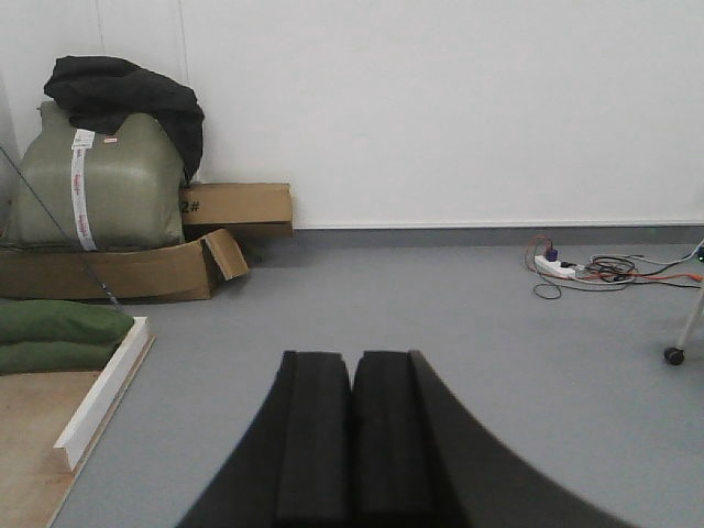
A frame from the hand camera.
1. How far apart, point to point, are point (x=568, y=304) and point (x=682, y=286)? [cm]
~57.2 cm
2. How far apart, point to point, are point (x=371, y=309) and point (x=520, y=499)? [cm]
~206.1 cm
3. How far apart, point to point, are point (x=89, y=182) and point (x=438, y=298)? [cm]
~140.0 cm
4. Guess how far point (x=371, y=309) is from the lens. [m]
~2.126 m
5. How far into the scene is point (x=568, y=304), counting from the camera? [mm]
~2183 mm
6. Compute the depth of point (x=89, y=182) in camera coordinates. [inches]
~79.4 in
